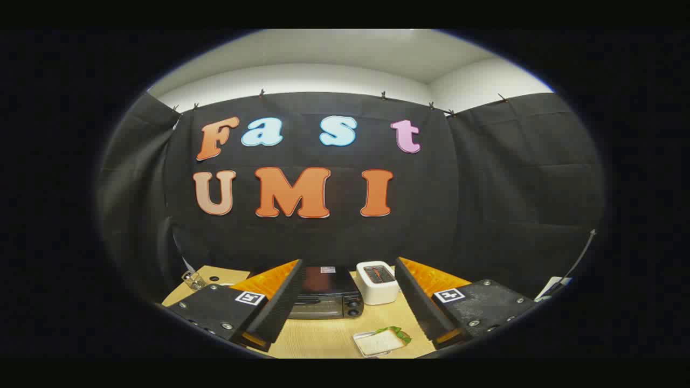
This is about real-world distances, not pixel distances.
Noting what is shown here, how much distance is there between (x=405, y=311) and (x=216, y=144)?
130.0 centimetres

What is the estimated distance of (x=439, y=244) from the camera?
996 mm

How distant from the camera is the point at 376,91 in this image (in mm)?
1225

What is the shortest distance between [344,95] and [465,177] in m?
0.951

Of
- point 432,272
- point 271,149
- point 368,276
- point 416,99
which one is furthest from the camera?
point 416,99

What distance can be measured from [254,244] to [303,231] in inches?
11.31

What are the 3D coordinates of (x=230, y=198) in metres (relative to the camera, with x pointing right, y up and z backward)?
(-0.626, 0.019, -0.775)

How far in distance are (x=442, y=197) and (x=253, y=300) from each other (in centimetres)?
110.7

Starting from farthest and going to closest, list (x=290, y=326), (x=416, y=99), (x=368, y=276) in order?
(x=416, y=99) → (x=368, y=276) → (x=290, y=326)

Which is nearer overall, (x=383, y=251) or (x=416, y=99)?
(x=383, y=251)

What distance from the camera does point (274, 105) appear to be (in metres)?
0.787

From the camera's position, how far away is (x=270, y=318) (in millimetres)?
66

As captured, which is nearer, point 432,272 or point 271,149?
point 432,272

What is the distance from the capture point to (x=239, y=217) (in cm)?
78.9

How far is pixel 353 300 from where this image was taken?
0.453 m

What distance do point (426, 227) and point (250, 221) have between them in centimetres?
98.0

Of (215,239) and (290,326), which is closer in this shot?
(290,326)

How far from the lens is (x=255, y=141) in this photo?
2.560 ft

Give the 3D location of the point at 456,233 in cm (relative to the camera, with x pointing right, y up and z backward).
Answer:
(71.2, -24.9, -101.1)

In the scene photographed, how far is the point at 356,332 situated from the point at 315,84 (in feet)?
5.721

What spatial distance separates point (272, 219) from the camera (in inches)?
32.31

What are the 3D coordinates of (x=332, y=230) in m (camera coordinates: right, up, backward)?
(-0.089, -0.172, -0.876)

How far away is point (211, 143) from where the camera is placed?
72.6 cm
